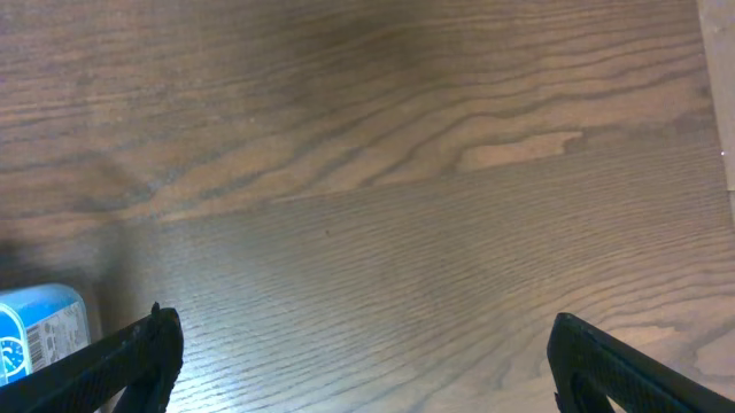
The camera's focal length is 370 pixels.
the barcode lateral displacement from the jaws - 0.175 meters left
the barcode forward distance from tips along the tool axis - 0.077 meters
